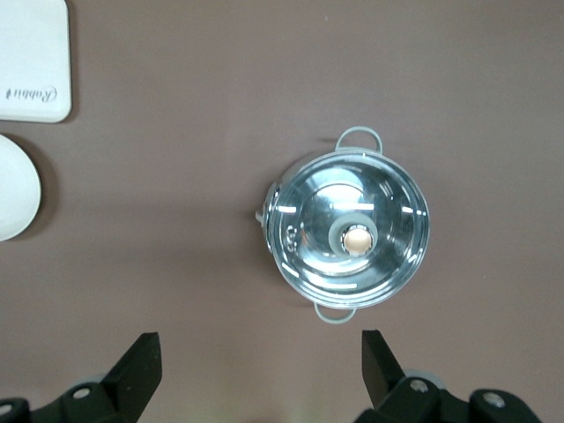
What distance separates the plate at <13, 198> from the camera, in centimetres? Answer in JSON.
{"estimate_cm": 61.4}
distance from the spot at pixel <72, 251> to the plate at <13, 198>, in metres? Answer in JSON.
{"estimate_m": 0.138}
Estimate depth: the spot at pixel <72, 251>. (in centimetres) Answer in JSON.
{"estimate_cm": 63.9}
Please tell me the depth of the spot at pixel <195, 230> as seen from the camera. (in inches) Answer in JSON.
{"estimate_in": 25.1}
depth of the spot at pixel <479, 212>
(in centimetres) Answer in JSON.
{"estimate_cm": 64.5}
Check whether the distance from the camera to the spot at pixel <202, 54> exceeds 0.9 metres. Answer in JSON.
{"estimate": false}
